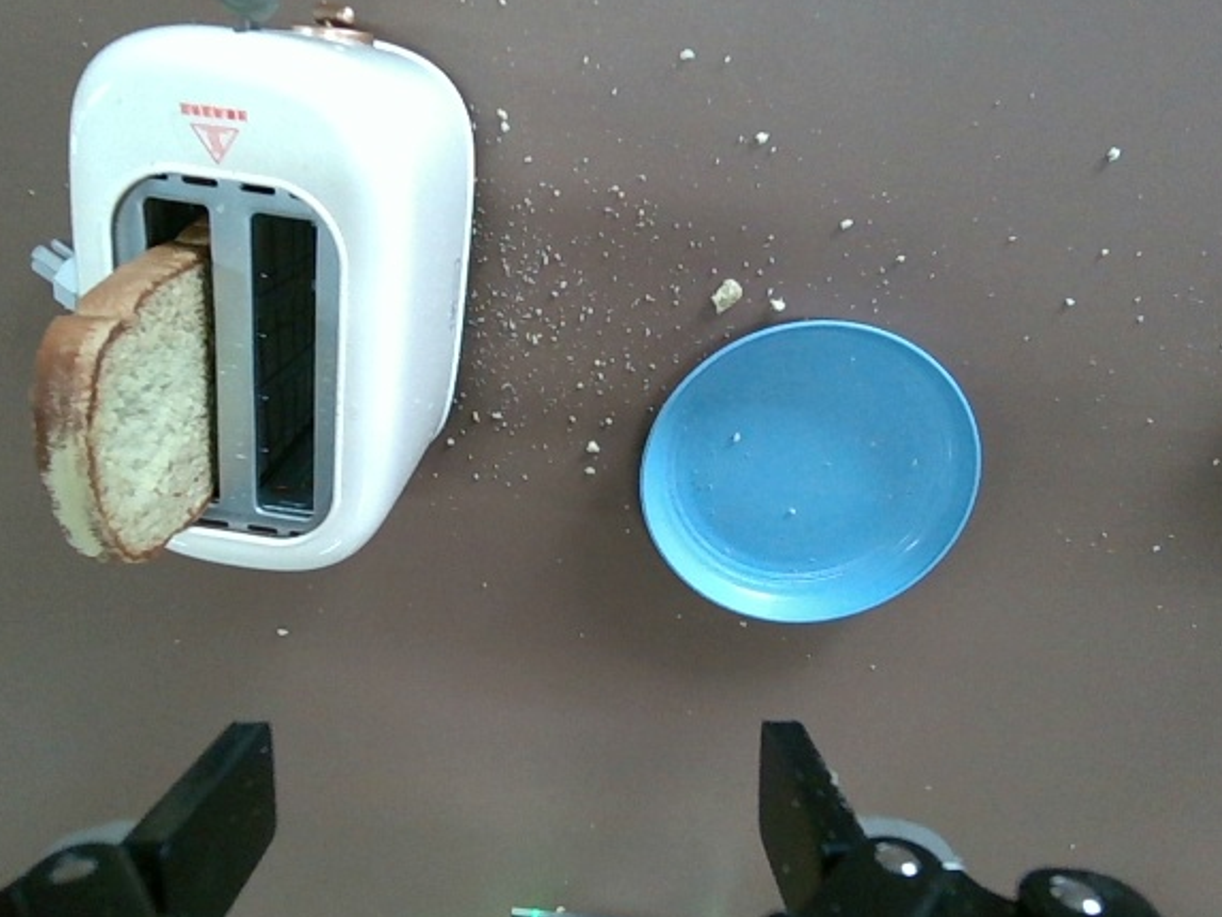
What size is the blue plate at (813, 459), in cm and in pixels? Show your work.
Actual size ≈ 19.6 cm
Edges: (658, 547), (963, 394)
Apparent size = √((963 − 658)² + (547 − 394)²) = 341 px
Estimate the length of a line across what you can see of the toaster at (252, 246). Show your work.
Actual size ≈ 22.0 cm
Edges: (214, 560), (280, 29)
Apparent size = √((280 − 214)² + (560 − 29)²) = 535 px
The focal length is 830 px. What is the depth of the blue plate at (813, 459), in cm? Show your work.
Distance = focal length × actual size / apparent size = 830 × 19.6 / 341 = 47.7 cm
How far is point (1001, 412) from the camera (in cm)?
49.0
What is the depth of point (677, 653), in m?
0.568
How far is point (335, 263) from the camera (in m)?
0.310
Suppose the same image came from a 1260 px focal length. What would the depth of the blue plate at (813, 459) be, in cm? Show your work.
Distance = focal length × actual size / apparent size = 1260 × 19.6 / 341 = 72.4 cm
